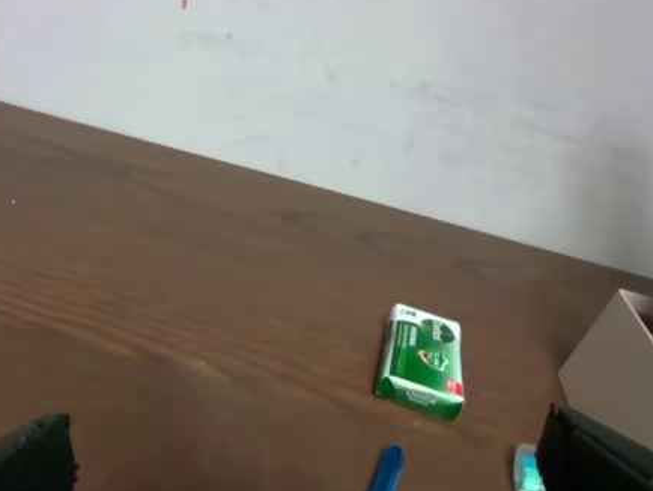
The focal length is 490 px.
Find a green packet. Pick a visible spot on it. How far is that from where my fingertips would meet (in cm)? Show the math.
Where the fingertips would meet: at (292, 436), depth ≈ 9.5 cm
Green packet: at (419, 377), depth ≈ 33.1 cm
Forward = object depth − fingertip depth = 33.1 − 9.5 = 23.6 cm
Right of the fingertips ≈ 8.3 cm
Down from the fingertips ≈ 4.3 cm
Distance = √(forward² + right² + down²) = √(23.6² + 8.3² + 4.3²) = 25.4 cm
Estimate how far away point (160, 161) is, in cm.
57.6
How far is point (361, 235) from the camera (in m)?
0.54
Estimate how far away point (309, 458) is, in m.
0.29
